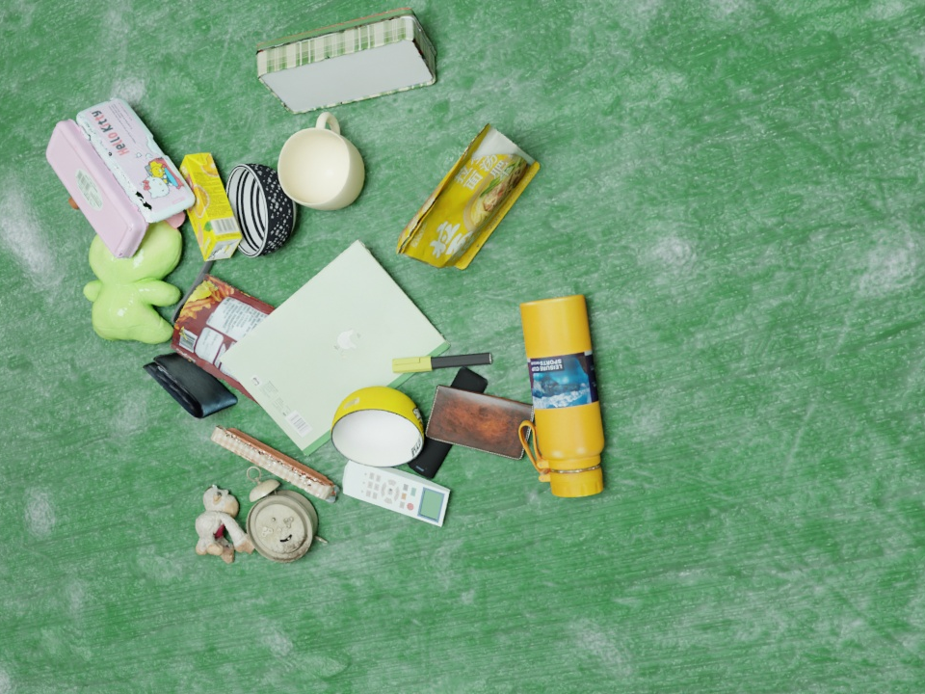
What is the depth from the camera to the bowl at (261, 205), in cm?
115.9
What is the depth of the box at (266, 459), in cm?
118.7
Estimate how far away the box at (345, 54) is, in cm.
109.0
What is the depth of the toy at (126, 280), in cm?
123.1
